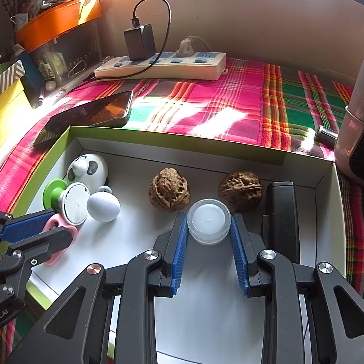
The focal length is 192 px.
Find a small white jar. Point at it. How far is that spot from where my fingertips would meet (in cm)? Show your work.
Where the fingertips would meet: at (208, 223), depth ≈ 12.9 cm
Small white jar: at (209, 221), depth ≈ 11.2 cm
Ahead = object depth - fingertip depth = 11.2 - 12.9 = -1.7 cm
Right of the fingertips ≈ 0.0 cm
Down from the fingertips ≈ -0.6 cm
Straight-line distance = √(ahead² + right² + down²) = √((-1.7)² + 0.0² + (-0.6)²) = 1.8 cm
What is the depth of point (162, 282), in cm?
6.5
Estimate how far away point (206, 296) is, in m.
0.10
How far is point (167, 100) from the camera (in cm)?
23.1
